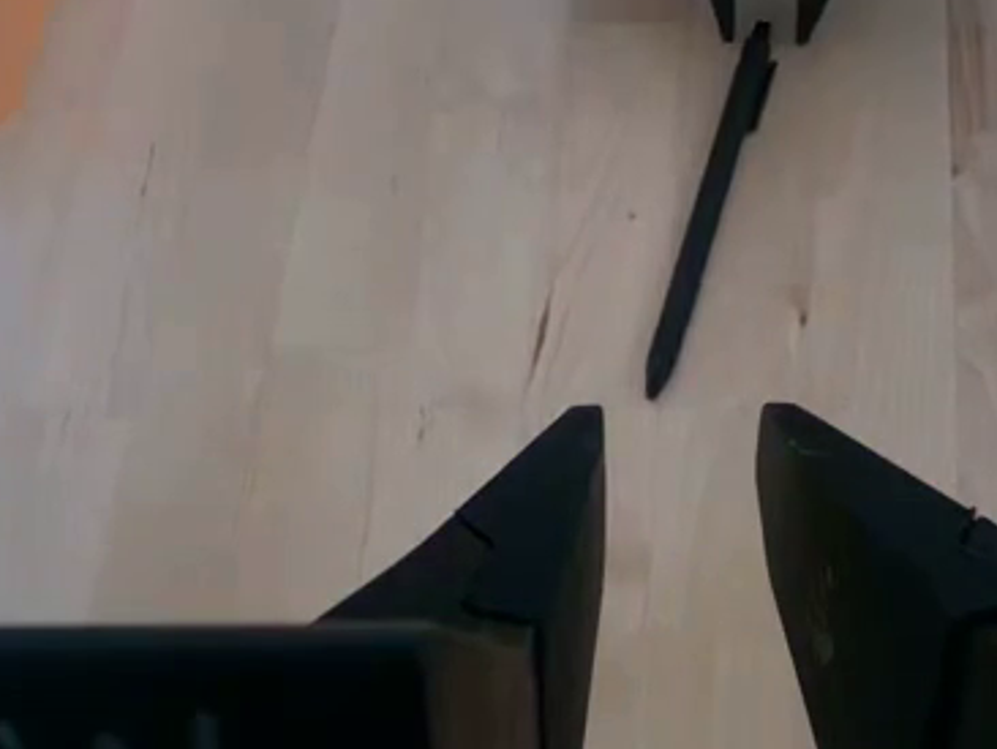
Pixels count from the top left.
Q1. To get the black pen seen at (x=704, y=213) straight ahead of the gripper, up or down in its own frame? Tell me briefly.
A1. Go down.

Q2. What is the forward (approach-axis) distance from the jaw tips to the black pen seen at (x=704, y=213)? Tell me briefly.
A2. Something like 20.5 centimeters.

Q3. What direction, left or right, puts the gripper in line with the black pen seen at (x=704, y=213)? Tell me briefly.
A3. My answer: right.

